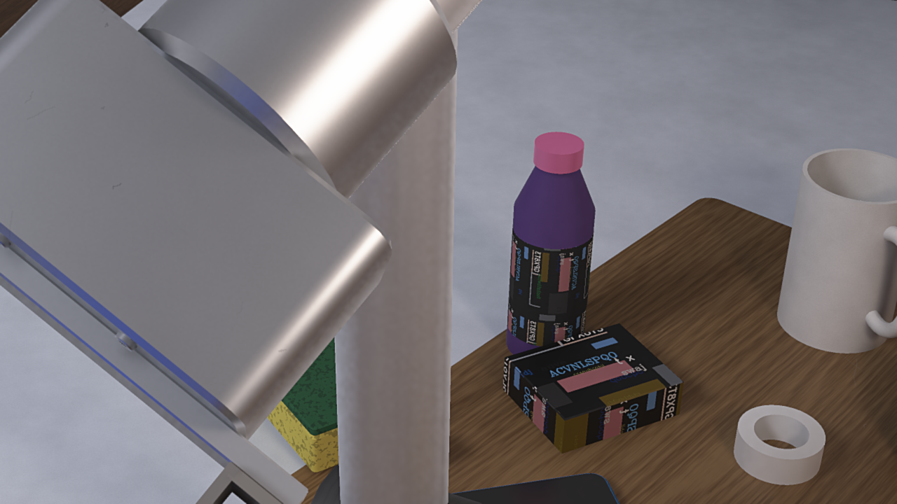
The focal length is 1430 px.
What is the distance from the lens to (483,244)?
3.426 ft

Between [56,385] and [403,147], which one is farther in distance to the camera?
[56,385]

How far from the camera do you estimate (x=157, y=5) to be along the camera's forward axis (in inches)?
55.83

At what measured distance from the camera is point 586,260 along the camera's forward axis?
88.7cm

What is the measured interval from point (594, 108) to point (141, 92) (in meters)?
0.97

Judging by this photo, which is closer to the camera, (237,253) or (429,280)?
(237,253)

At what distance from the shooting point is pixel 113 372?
0.31 m

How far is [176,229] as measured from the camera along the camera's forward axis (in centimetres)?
29.6

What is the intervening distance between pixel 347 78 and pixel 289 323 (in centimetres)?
5.5

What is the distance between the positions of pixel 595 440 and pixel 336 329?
21.57 inches

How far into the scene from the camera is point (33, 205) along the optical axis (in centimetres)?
29.3

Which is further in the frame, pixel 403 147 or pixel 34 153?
pixel 403 147

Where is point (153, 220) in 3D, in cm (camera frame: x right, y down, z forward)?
(-6.1, -0.7, 29.5)

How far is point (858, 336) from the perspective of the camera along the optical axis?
930 mm

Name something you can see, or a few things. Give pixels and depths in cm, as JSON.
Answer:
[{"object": "box", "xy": [591, 387], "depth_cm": 85.5}]

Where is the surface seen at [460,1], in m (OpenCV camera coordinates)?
(0.003, -0.058, 0.332)

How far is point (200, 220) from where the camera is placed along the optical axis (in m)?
0.30

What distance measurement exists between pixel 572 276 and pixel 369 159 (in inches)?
22.55
